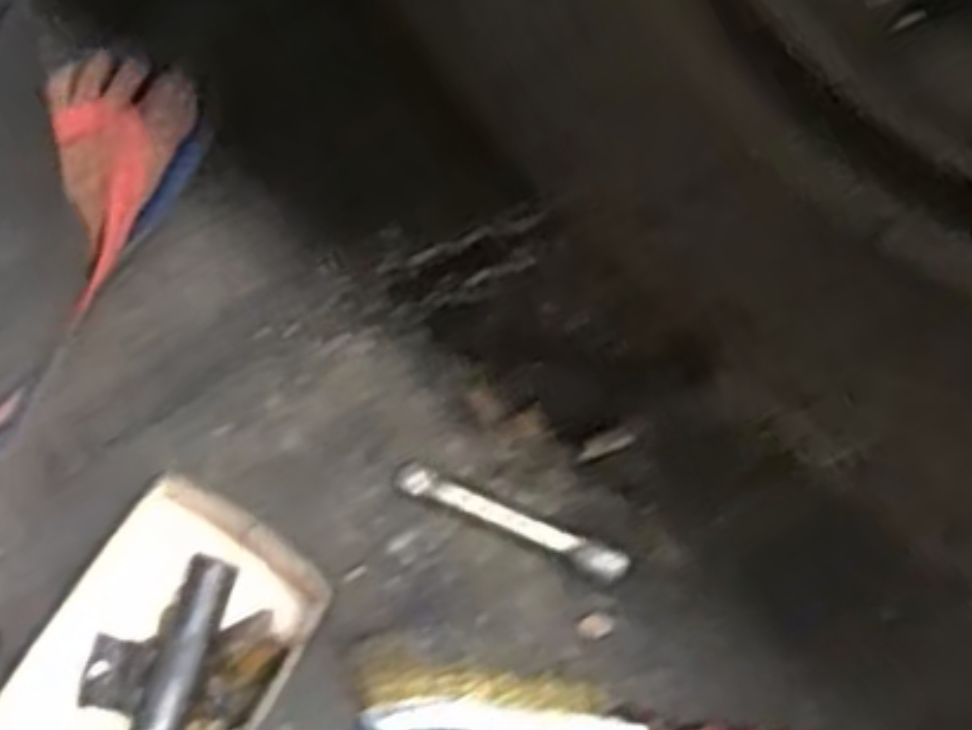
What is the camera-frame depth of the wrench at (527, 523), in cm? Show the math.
Edge pixels: (397, 474), (627, 576)
True span across the view ≈ 13.4 cm
Apparent span = sqrt((627 - 397)^2 + (576 - 474)^2) = 252 px
Focal length ≈ 1560 px
Distance = focal length * true span / apparent span = 1560 * 13.4 / 252 = 83.0 cm
